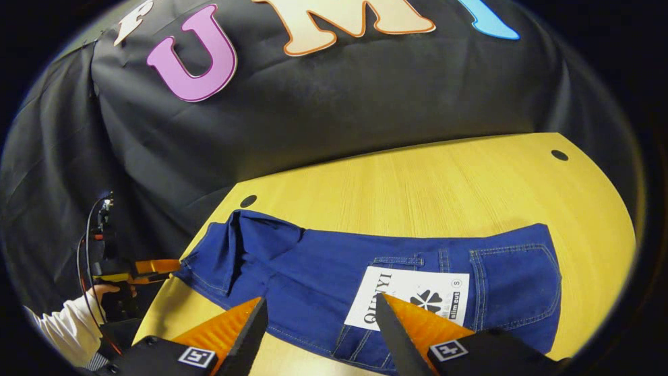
The camera sees the dark blue denim jeans at [319, 277] at a depth of 279 mm.
Relative to the camera, the yellow wooden table at [440, 183] sits at a depth of 393 mm.
Of the spot at pixel [437, 74] and the spot at pixel [232, 203], the more remote from the camera is the spot at pixel [232, 203].
The camera's distance to the spot at pixel [185, 138] comes out to 504 mm.
Relative to the camera, the spot at pixel [374, 207] sits at a depth of 395 mm.
Between the spot at pixel [187, 305] and the spot at pixel [245, 53], the object deeper in the scene is the spot at pixel [245, 53].
